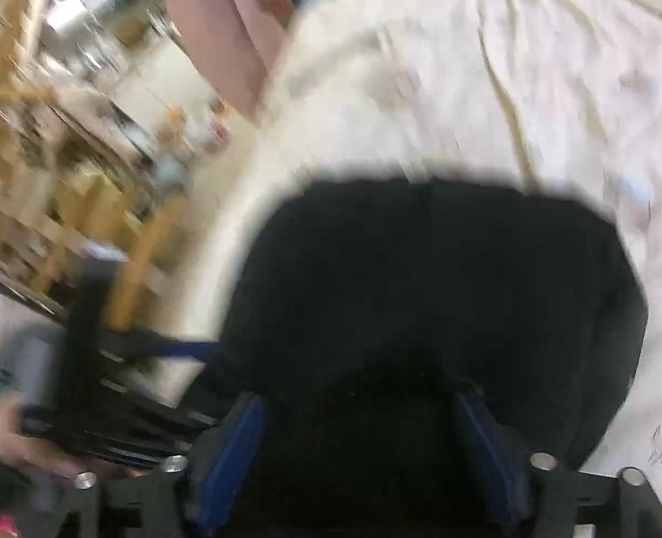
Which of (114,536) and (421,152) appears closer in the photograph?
(114,536)

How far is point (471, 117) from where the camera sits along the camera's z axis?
30.3cm

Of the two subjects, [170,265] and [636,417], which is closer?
[636,417]

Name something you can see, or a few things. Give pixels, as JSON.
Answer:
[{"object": "cream blanket", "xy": [618, 84]}]

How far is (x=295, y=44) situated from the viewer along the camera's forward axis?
457 millimetres

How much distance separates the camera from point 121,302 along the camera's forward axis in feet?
4.126

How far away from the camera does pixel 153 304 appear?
4.582 feet

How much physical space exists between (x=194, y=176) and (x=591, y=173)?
2026 mm

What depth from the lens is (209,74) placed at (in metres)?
0.765

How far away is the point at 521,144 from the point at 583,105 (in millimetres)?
104

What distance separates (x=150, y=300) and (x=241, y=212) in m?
1.229

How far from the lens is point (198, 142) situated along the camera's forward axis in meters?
1.895

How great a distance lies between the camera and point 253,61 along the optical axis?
2.347 feet

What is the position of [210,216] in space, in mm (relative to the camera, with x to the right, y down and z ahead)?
(-571, -258, 1515)

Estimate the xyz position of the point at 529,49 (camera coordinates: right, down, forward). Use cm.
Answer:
(25.2, -30.7, 31.9)

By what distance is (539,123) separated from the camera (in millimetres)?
259

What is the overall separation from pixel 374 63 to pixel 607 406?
1.643ft

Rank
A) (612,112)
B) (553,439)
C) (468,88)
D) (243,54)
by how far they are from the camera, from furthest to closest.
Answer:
(243,54) > (468,88) > (612,112) > (553,439)
